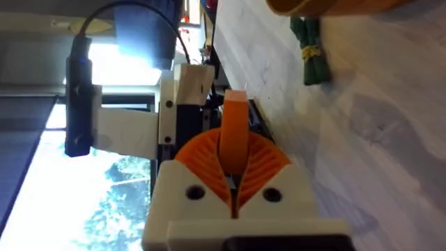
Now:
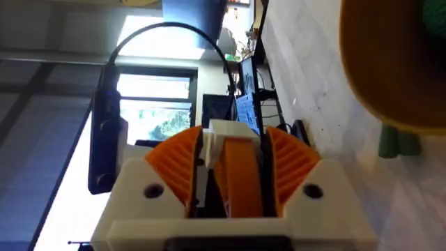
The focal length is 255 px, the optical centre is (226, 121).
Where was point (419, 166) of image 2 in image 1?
[332, 88]
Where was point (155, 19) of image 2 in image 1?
[107, 46]
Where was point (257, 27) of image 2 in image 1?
[209, 44]
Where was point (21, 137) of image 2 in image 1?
out of view
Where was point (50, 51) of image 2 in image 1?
out of view
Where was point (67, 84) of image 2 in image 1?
[11, 117]
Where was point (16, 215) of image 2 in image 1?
out of view
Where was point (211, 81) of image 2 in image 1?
hidden
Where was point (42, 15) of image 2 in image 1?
out of view
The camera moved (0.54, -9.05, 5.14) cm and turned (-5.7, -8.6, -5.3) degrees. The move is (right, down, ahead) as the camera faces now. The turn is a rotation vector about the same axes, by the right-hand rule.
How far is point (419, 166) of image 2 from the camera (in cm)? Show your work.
Same point in image 1: (332, 88)
Lens distortion: small
With the camera's turn undone = (332, 88) rotated by (5.7, 8.6, 5.3) degrees = (387, 71)
Disparity in y = 71 − 166 = -95 px
Pixels from centre = 71 − 121 = -50 px
Depth = (focal length × move down − pixels from centre × move ahead) / disparity = (255 × (-9.05) − (-50) × 5.14) / (-95) = (-2307.75 − (-257)) / (-95) = -2050.75 / (-95) = 21.6 cm
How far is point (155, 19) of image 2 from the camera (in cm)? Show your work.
Same point in image 1: (107, 46)
Lens distortion: small
With the camera's turn undone = (107, 46) rotated by (5.7, 8.6, 5.3) degrees = (156, 14)
Disparity in y = 14 − 19 = -5 px, too small to triangulate
Depth ≈ 328.4 cm
